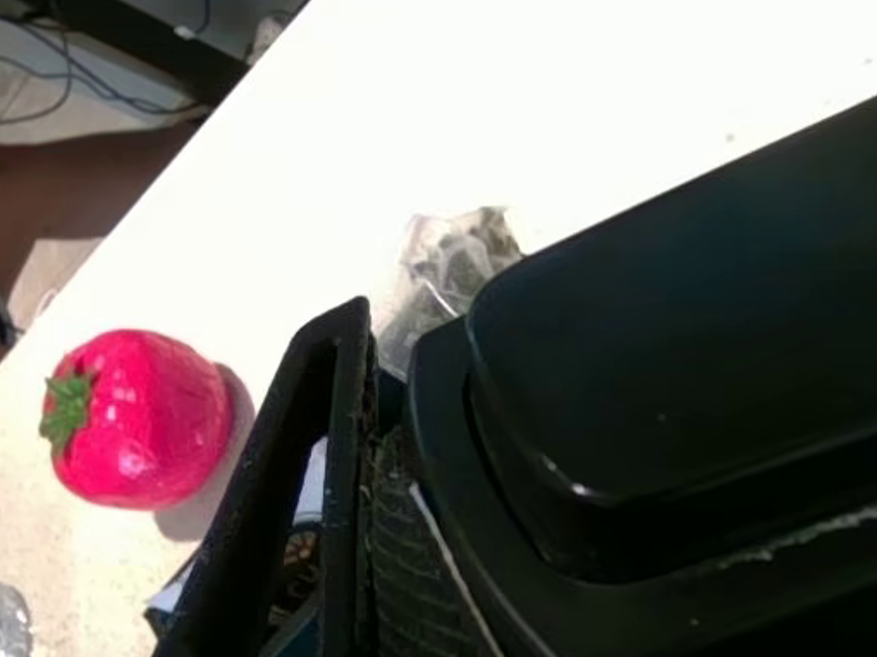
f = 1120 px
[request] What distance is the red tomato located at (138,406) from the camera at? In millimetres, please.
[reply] 445 millimetres.
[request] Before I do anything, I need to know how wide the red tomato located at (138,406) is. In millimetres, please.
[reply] 78 millimetres.
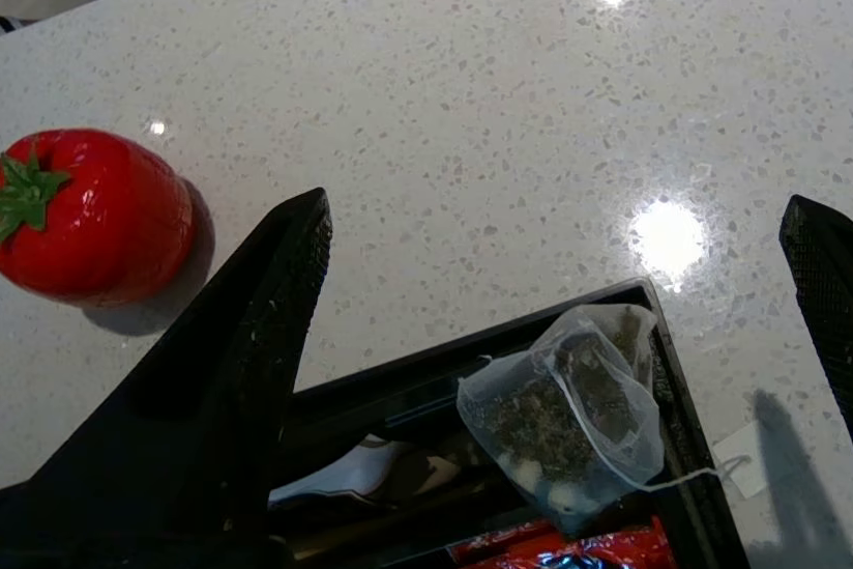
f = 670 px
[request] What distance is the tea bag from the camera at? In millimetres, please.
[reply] 149 millimetres.
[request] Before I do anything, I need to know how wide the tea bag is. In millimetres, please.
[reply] 41 millimetres.
